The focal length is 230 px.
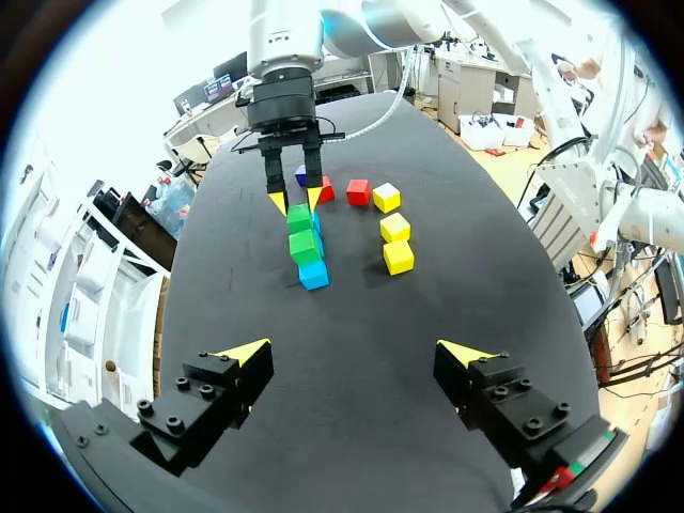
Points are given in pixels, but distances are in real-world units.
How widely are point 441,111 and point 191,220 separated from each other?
230.2 cm

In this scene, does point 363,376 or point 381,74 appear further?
point 381,74

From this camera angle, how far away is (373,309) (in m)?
0.269

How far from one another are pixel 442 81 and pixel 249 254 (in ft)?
7.390

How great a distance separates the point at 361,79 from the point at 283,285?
3.151 m

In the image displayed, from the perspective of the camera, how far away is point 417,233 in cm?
31.5

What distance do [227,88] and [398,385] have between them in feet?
9.609

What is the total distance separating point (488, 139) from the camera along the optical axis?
58.38 inches

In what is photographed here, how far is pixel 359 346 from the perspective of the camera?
9.77 inches

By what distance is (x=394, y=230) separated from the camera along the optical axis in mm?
287

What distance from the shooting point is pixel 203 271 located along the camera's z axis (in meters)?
0.350

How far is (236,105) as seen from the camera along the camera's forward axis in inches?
8.24

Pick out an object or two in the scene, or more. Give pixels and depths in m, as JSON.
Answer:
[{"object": "cubes", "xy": [305, 246], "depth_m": 0.261}]

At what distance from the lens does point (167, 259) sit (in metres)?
1.397

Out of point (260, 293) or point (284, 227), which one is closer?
point (260, 293)

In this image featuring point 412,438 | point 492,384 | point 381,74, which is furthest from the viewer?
point 381,74

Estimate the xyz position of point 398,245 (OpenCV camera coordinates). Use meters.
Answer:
(0.057, -0.020, 0.274)

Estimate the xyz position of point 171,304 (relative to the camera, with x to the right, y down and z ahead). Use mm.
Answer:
(-348, 82, 327)
